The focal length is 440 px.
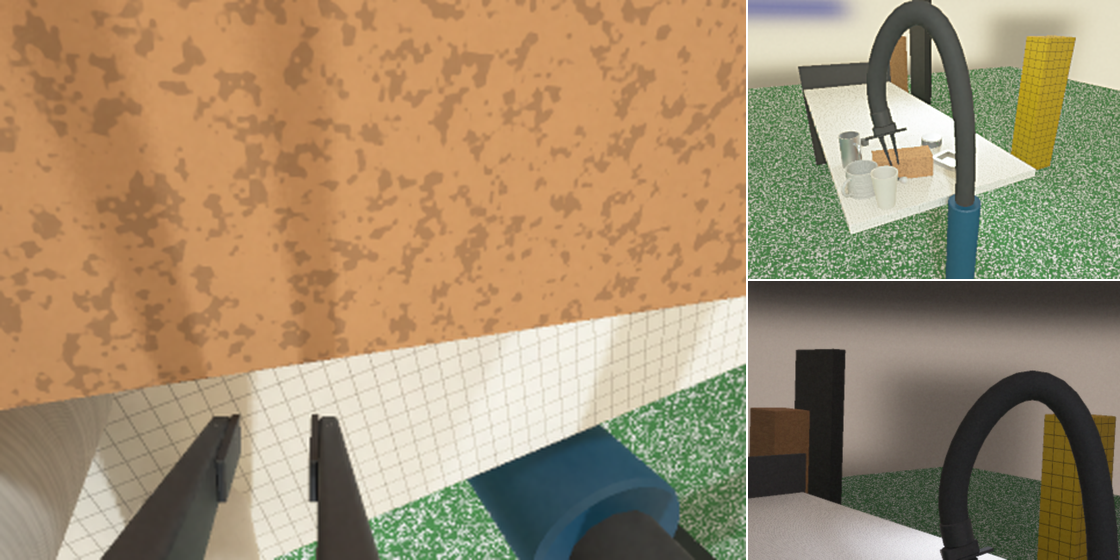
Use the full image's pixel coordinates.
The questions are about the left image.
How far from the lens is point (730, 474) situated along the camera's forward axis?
149.4cm

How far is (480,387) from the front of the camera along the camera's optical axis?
0.202 m

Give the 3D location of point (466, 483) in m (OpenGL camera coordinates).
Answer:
(0.229, -0.522, -1.148)

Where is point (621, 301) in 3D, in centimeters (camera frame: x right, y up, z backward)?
(5.5, -0.5, -10.4)

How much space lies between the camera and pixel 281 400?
172mm

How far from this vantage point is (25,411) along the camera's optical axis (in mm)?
96

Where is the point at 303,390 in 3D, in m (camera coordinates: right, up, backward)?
(-0.028, -0.044, -0.173)

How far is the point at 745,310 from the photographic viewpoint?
0.771 ft

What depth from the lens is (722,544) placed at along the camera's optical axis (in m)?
1.662

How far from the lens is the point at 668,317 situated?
0.722 ft

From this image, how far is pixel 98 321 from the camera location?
0.070 metres

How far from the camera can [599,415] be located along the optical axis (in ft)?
0.763

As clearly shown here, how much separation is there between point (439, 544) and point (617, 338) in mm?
1208
